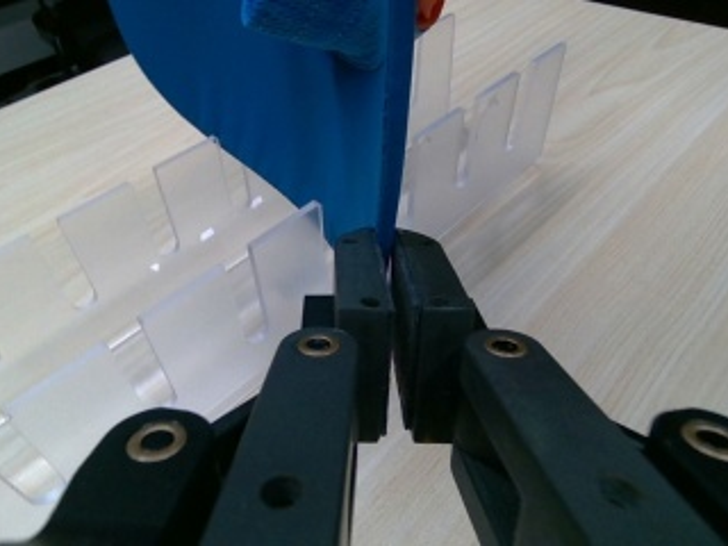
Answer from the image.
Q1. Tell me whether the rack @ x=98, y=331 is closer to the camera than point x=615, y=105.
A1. yes

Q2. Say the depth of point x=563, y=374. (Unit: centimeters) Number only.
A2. 7.0

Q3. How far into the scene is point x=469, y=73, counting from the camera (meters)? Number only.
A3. 0.356

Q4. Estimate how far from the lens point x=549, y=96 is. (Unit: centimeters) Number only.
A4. 24.6

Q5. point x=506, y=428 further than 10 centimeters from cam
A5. no

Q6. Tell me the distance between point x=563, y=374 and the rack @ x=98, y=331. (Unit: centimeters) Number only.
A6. 19.7

